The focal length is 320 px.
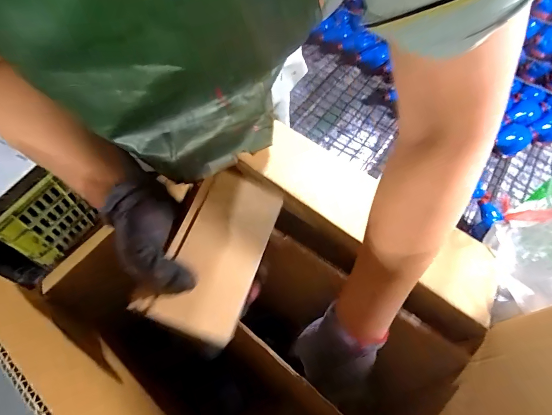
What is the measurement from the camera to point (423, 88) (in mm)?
245

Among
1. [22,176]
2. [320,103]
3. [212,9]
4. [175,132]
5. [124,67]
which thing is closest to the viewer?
[212,9]

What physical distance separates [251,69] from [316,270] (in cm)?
25.0

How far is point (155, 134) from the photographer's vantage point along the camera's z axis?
283 mm

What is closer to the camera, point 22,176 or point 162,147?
point 162,147

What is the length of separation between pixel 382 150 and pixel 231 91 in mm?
863

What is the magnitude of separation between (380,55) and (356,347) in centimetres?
116.3

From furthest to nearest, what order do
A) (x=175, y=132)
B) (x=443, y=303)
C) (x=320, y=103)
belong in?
(x=320, y=103) > (x=443, y=303) > (x=175, y=132)

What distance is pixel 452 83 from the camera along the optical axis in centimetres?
23.3

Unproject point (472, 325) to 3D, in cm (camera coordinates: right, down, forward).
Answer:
(21.1, 12.7, 34.4)

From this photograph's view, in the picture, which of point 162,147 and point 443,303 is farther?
point 443,303

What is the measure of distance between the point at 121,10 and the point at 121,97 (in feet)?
0.227

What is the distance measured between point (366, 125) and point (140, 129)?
95.5cm

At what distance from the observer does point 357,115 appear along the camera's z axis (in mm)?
1114

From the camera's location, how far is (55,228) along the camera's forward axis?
3.361 ft

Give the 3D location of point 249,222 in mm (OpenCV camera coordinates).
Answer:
(-26, 15, 317)

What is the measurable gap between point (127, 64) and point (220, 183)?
13.6 centimetres

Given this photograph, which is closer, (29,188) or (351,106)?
(29,188)

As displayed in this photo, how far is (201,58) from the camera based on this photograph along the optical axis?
0.237m

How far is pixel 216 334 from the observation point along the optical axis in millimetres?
279

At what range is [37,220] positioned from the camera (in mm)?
950

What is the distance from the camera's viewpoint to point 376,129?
1090mm

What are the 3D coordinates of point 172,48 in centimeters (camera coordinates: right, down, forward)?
(-7.2, -11.0, 22.2)
